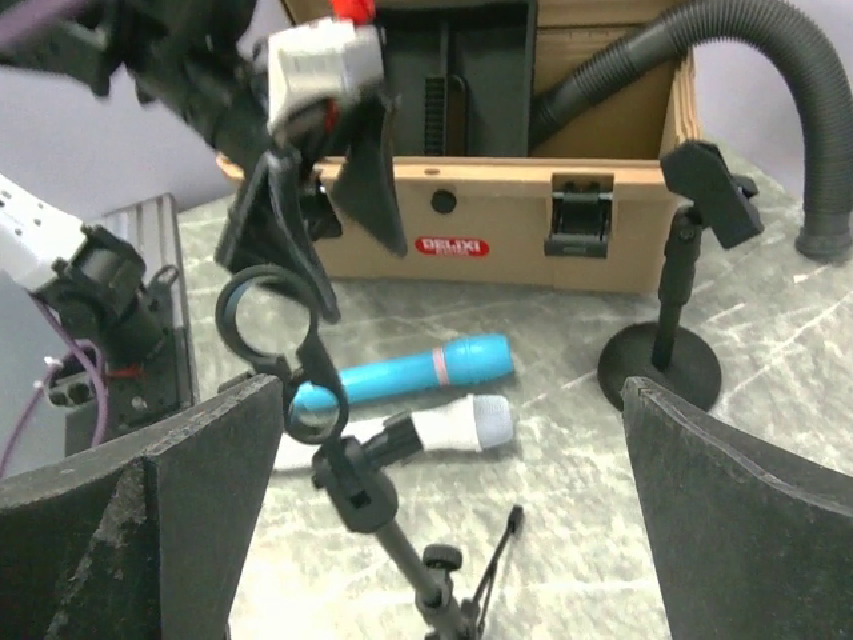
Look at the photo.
**How distant is the tan case at pixel (x=475, y=246) from the gripper fingertips? (Unit: centimetres) Number only.**
44.5

**How far the fingers are from the blue microphone at pixel (x=471, y=360)? (Unit: centimetres) Number only.**
38.7

**Left of the end effector or right of it, where's the round-based stand at pixel (x=691, y=376)?**
right

**Advance the TCP 9 centimetres along its approach direction: would it remain short of the white microphone at pixel (x=467, y=426)? Write 1 for yes and 0 for no.**
1

**How far forward, along the gripper's axis, is the round-based stand at pixel (x=691, y=376) from the tips of the jaws? (Unit: centimetres) Number only.**
21.4

